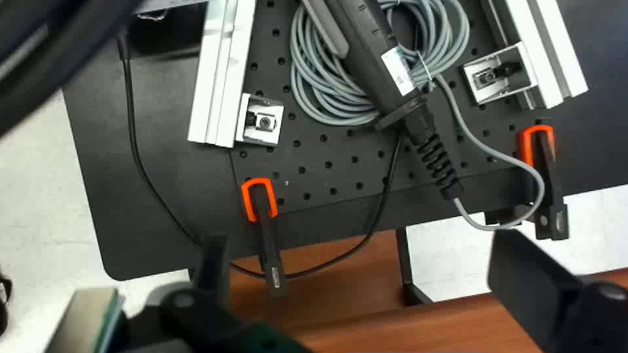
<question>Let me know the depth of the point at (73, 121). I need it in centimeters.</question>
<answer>I'd say 46.7 cm.</answer>
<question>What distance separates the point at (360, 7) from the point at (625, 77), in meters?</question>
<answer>About 0.292 m.</answer>
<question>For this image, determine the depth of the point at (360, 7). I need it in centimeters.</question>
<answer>It's 42.2 cm away.</answer>
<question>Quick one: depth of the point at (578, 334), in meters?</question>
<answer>That's 0.096 m.</answer>
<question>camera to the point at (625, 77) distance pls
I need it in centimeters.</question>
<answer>Around 51.4 cm.</answer>
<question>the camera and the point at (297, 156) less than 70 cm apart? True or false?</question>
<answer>true</answer>
